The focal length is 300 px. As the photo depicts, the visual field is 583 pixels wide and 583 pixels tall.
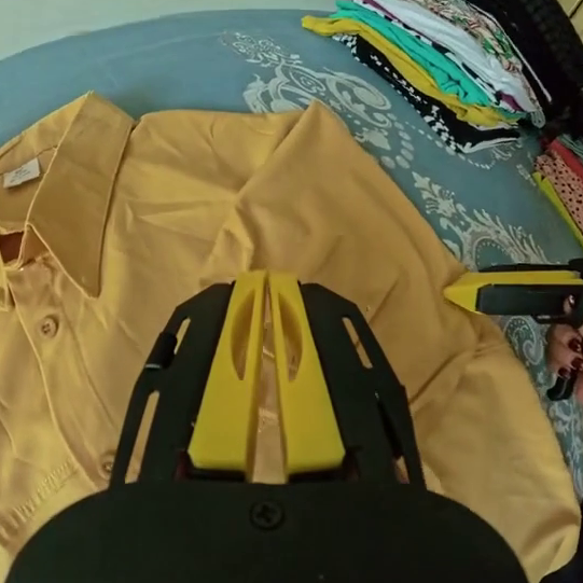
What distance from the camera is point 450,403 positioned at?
0.25 m

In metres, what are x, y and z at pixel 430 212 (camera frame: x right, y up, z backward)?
(0.177, 0.098, -0.355)

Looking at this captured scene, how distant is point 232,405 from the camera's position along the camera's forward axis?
0.07 m

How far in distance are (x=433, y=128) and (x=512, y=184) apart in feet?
0.65

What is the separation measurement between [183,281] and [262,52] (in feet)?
1.46

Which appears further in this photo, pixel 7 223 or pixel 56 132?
pixel 56 132

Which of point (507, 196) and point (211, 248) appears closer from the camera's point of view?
point (211, 248)

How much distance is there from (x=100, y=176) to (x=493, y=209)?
1.728 feet

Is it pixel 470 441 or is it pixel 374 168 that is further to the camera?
pixel 374 168

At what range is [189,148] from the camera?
0.912ft

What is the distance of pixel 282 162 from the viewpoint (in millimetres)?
296

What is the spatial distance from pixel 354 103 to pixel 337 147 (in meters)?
0.16

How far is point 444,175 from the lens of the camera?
1.336 ft

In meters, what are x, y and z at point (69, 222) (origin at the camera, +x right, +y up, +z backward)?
(-0.172, 0.054, -0.193)

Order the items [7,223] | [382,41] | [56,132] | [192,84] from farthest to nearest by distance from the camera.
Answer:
1. [382,41]
2. [192,84]
3. [56,132]
4. [7,223]

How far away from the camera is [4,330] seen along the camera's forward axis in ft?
0.56

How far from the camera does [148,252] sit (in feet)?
0.75

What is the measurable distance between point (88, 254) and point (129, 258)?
0.112 ft

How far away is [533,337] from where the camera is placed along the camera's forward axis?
336 mm

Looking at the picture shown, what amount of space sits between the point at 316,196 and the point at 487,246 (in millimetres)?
259

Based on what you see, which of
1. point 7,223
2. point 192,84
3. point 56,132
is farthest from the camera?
point 192,84

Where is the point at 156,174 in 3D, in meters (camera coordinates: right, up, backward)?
(-0.126, 0.111, -0.254)

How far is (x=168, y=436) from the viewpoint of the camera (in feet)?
0.21
